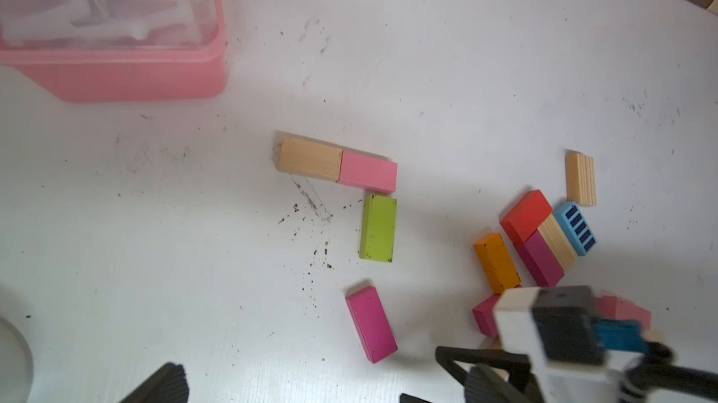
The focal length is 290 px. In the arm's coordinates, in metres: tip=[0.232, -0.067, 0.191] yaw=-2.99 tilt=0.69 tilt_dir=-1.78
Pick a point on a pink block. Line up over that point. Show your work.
Pink block: at (376, 337)
Going straight down, the gripper lands at: (273, 309)
Offset right in the image ≈ 0.094 m
Offset up in the image ≈ -0.027 m
Image right, in the arm's axes = (cos(yaw), sin(yaw)) = (cos(-2.99), sin(-2.99)) = (-0.989, -0.151)
Image up, in the arm's axes = (-sin(yaw), cos(yaw)) = (0.151, -0.989)
Move = offset right · image right + offset up · image up = 0.094 · (-0.989, -0.151) + (-0.027) · (0.151, -0.989) = (-0.097, 0.013) m
Target = tip + move = (0.232, -0.067) + (-0.097, 0.013) = (0.135, -0.054) m
Distance to move = √((-0.097)² + 0.013²) = 0.098 m
Lined up before the move (within 0.02 m)? 0.098 ≥ 0.02, so no
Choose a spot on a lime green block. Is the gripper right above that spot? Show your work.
Lime green block: at (379, 206)
Going straight down, the gripper lands at: (273, 309)
Offset right in the image ≈ 0.099 m
Offset up in the image ≈ 0.090 m
Image right, in the arm's axes = (cos(yaw), sin(yaw)) = (cos(-2.99), sin(-2.99)) = (-0.989, -0.151)
Image up, in the arm's axes = (-sin(yaw), cos(yaw)) = (0.151, -0.989)
Move = offset right · image right + offset up · image up = 0.099 · (-0.989, -0.151) + 0.090 · (0.151, -0.989) = (-0.084, -0.104) m
Target = tip + move = (0.232, -0.067) + (-0.084, -0.104) = (0.148, -0.171) m
Distance to move = √((-0.084)² + (-0.104)²) = 0.134 m
Lined up (within 0.02 m)? 0.134 ≥ 0.02, so no
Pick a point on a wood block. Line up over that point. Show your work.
Wood block: at (310, 159)
Going straight down, the gripper lands at: (273, 309)
Offset right in the image ≈ 0.029 m
Offset up in the image ≈ 0.129 m
Image right, in the arm's axes = (cos(yaw), sin(yaw)) = (cos(-2.99), sin(-2.99)) = (-0.989, -0.151)
Image up, in the arm's axes = (-sin(yaw), cos(yaw)) = (0.151, -0.989)
Move = offset right · image right + offset up · image up = 0.029 · (-0.989, -0.151) + 0.129 · (0.151, -0.989) = (-0.009, -0.132) m
Target = tip + move = (0.232, -0.067) + (-0.009, -0.132) = (0.223, -0.199) m
Distance to move = √((-0.009)² + (-0.132)²) = 0.132 m
Lined up before the move (within 0.02 m)? 0.132 ≥ 0.02, so no
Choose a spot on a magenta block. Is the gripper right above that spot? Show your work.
Magenta block: at (544, 267)
Going straight down, the gripper lands at: (273, 309)
Offset right in the image ≈ 0.298 m
Offset up in the image ≈ 0.033 m
Image right, in the arm's axes = (cos(yaw), sin(yaw)) = (cos(-2.99), sin(-2.99)) = (-0.989, -0.151)
Image up, in the arm's axes = (-sin(yaw), cos(yaw)) = (0.151, -0.989)
Move = offset right · image right + offset up · image up = 0.298 · (-0.989, -0.151) + 0.033 · (0.151, -0.989) = (-0.290, -0.078) m
Target = tip + move = (0.232, -0.067) + (-0.290, -0.078) = (-0.058, -0.145) m
Distance to move = √((-0.290)² + (-0.078)²) = 0.300 m
Lined up (within 0.02 m)? 0.300 ≥ 0.02, so no
